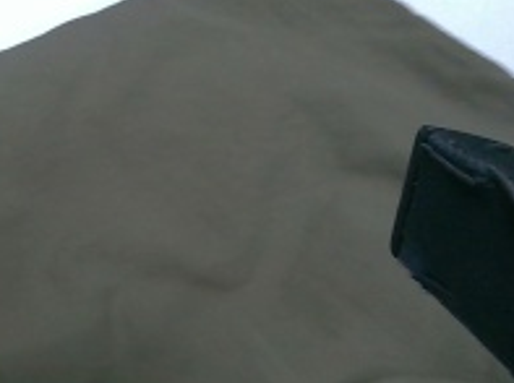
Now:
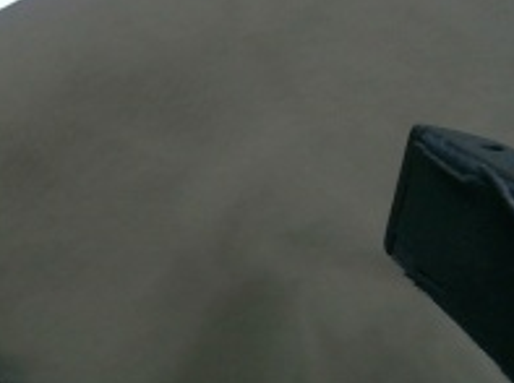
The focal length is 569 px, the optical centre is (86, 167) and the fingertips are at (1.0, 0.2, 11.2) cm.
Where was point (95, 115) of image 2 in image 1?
out of view
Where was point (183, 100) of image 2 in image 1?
[29, 160]
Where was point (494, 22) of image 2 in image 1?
[269, 91]
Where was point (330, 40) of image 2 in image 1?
[147, 110]
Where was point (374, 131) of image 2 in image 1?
[180, 177]
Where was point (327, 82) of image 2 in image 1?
[144, 141]
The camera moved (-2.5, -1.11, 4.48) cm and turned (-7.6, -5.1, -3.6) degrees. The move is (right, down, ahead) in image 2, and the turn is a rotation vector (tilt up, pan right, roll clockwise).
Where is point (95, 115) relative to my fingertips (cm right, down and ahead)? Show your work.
In image 1: out of view, so can't triangulate
Depth by eye ~ 13.4 cm
Right of the camera = (x - centre x) * depth / focal length = (95 - 86) * 13.4 / 569 = 0.2 cm
Down from the camera = (y - centre y) * depth / focal length = (115 - 167) * 13.4 / 569 = -1.2 cm
Offset = (right, down, depth) - fingertips = (0.2, -1.2, 13.4) - (1.0, 0.2, 11.2) = (-0.8, -1.4, 2.2) cm
Between the fingers? no
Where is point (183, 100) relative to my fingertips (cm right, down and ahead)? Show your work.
In image 1: (29, 160)
Lens distortion: small
Without the rotation = (29, 160) rotated by (7.6, 5.1, 3.6) degrees = (82, 82)
Shift in x = 82 - 183 = -101 px
Pixels from centre = 82 - 86 = -4 px
Depth = (focal length * move right - pixels from centre * move ahead) / shift = (569 * (-2.5) - (-4) * 4.48) / (-101) = (-1422.5 - (-17.92)) / (-101) = -1404.58 / (-101) = 13.9 cm
Right of the camera = (x - centre x) * depth / focal length = (183 - 86) * 13.9 / 569 = 2.4 cm
Down from the camera = (y - centre y) * depth / focal length = (100 - 167) * 13.9 / 569 = -1.6 cm
Offset = (right, down, depth) - fingertips = (2.4, -1.6, 13.9) - (1.0, 0.2, 11.2) = (1.4, -1.8, 2.7) cm
Between the fingers? no
